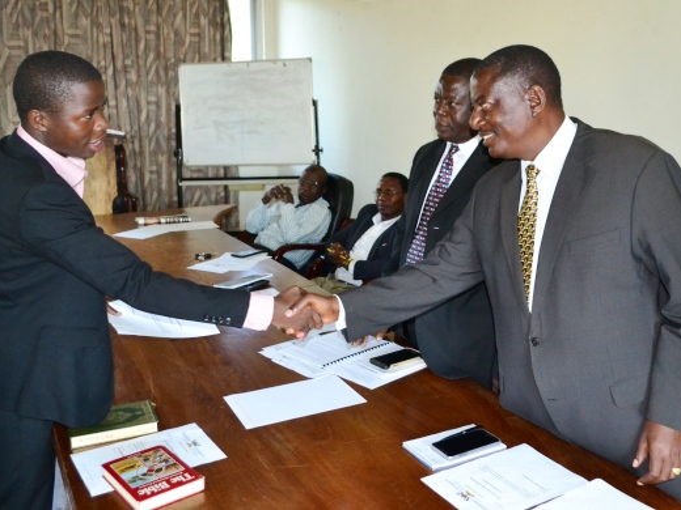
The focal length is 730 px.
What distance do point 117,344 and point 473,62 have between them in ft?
4.86

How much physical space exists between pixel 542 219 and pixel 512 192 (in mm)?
119

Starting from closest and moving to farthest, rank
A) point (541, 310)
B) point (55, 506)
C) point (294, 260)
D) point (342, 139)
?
1. point (541, 310)
2. point (55, 506)
3. point (294, 260)
4. point (342, 139)

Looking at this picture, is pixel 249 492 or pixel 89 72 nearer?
pixel 249 492

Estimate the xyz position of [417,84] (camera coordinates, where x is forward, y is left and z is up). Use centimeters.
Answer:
(475, -50, 111)

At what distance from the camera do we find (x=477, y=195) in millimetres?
1952

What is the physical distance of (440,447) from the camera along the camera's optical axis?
1510mm

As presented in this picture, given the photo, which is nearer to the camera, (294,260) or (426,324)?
(426,324)

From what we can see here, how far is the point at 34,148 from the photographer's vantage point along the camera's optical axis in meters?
1.73

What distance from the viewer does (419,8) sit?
466 centimetres

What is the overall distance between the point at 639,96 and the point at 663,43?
0.23 meters

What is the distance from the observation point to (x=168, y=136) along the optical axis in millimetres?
6996

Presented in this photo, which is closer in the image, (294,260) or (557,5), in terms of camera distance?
(557,5)

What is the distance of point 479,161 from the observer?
2516 mm

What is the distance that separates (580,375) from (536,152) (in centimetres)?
53

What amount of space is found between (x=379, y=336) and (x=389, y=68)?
3279 mm

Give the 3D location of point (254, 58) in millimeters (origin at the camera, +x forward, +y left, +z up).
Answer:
(7508, 880, 2022)

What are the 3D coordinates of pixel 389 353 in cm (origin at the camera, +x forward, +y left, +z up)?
(206, -14, -28)

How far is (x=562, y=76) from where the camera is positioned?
3469 millimetres

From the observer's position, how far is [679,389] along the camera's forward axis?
1500 millimetres

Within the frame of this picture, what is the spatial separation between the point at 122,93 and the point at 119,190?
3.75 feet

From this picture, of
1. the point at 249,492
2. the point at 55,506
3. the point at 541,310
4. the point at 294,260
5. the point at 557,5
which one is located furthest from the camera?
the point at 294,260

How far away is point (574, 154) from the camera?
168 cm
